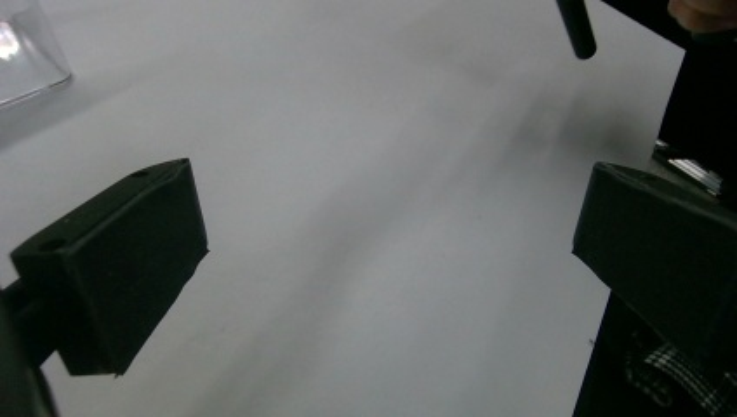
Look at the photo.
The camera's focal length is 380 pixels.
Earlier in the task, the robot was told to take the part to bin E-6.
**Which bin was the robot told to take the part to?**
Bin E-6

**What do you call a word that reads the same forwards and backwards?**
A palindrome

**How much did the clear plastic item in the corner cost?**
Can't tell from the photo.

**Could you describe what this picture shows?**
Two dark gripper fingers reach over a mostly bare, pale surface, with part of a clear plastic item at the top left and a dark rod and a bit of a hand at the top right.

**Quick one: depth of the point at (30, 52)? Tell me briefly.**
The point at (30, 52) is at a depth of 17.2 cm.

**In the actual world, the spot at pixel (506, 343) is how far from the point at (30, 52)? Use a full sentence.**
The estimated distance from the point at (30, 52) to the spot at pixel (506, 343) is 26.2 cm.

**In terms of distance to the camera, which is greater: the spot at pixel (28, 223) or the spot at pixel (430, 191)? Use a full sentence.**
Comparing the spot at pixel (28, 223) with the spot at pixel (430, 191), the object at greater depth is the spot at pixel (430, 191).

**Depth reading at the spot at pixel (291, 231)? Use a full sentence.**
Looking through the camera, the spot at pixel (291, 231) is about 18.6 cm away.

